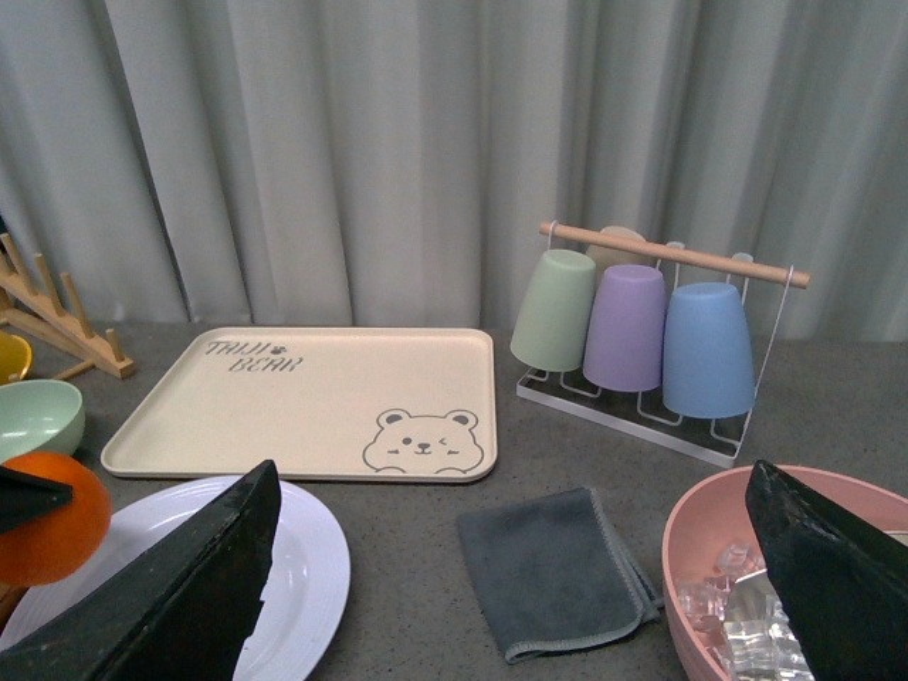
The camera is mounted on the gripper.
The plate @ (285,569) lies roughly 38 cm from the fingertips.
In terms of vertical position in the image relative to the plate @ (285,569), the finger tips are further up.
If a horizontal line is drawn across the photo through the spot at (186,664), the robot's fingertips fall above it.
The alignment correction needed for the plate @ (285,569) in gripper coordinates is 14 cm left and 29 cm down.
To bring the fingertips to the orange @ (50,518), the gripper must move 24 cm left, 18 cm down and 15 cm forward.
